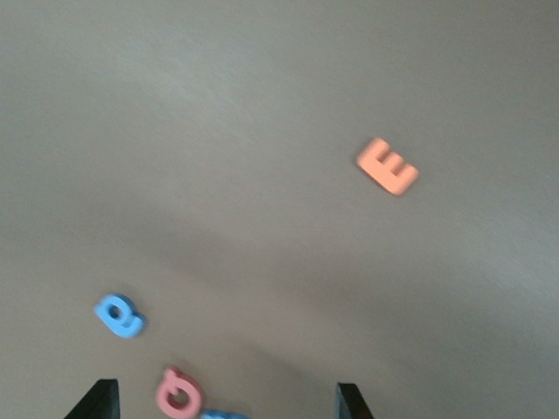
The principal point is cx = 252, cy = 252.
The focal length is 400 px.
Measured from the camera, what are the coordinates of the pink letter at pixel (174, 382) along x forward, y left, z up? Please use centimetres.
(29.1, 5.7, -9.4)

